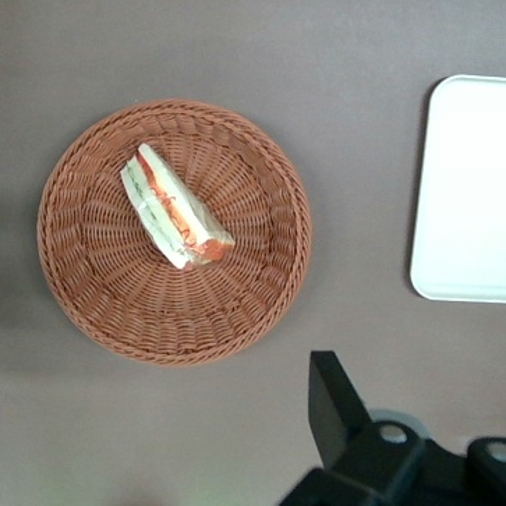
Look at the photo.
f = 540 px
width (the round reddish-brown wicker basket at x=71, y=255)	11.5in
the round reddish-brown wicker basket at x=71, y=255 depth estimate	23.8in
